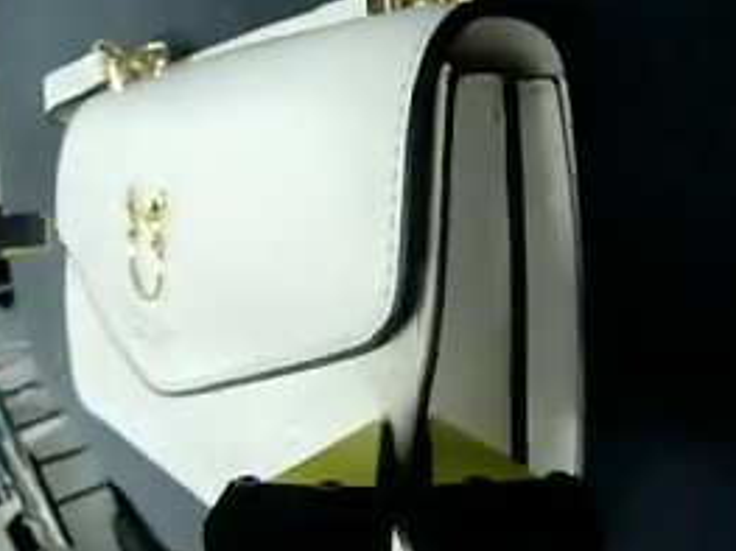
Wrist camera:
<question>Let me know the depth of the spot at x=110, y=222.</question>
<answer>~17.1 cm</answer>
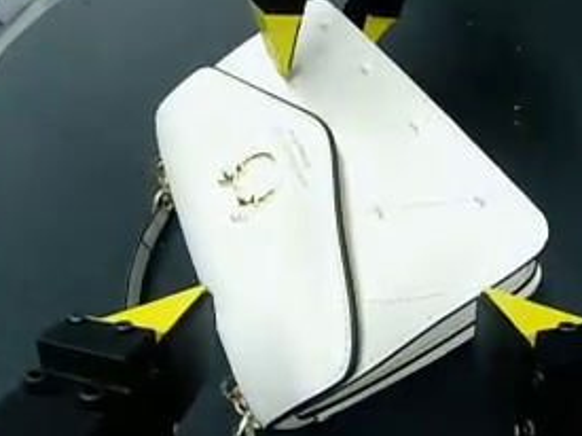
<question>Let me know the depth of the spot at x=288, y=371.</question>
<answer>~17.1 cm</answer>
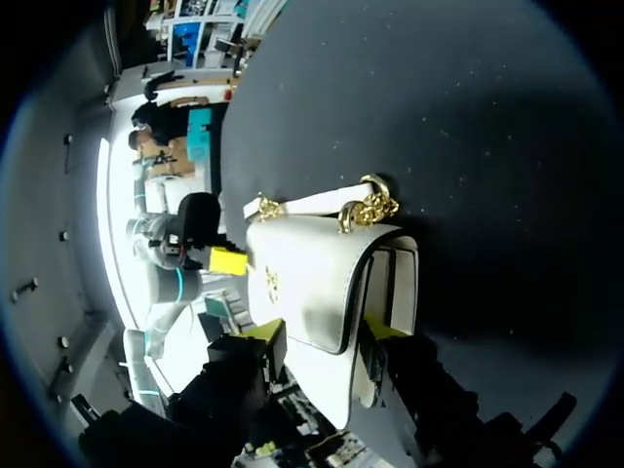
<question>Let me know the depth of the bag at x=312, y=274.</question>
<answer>~11.2 cm</answer>
